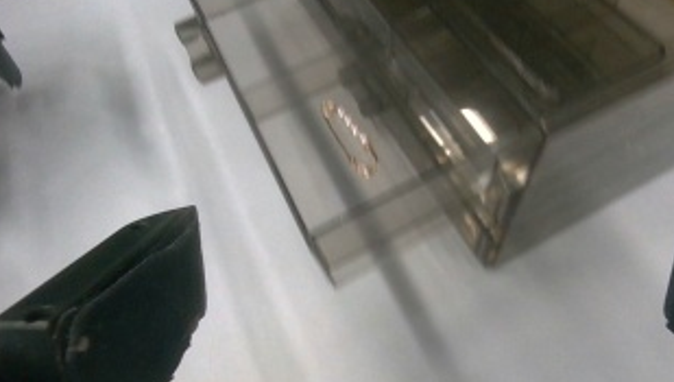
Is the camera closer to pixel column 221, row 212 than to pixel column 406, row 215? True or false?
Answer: false
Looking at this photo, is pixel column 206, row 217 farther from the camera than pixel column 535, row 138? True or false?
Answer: true
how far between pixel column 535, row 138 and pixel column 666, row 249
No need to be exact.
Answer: It's about 136 mm.
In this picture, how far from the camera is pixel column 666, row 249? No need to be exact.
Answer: Somewhere near 213 mm.
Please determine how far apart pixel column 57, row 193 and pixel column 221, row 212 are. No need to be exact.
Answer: That's roughly 94 mm.
